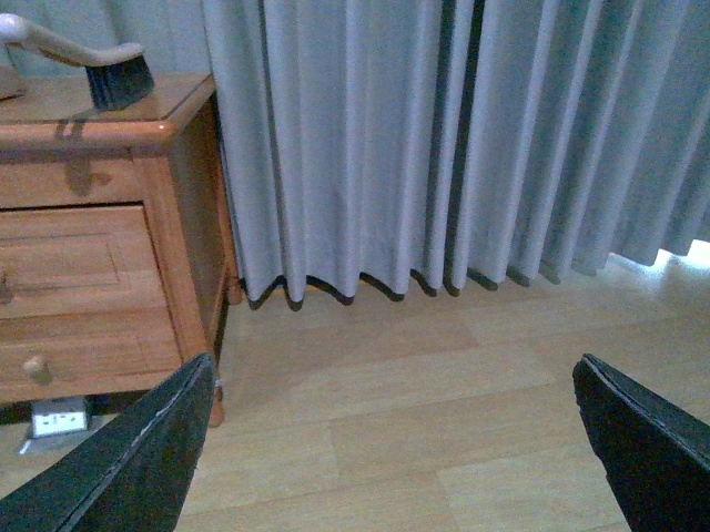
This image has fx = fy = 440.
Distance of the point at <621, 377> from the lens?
8.8 cm
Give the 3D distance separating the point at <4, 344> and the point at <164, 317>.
20.9 cm
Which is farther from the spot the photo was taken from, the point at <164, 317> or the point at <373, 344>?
The point at <373, 344>
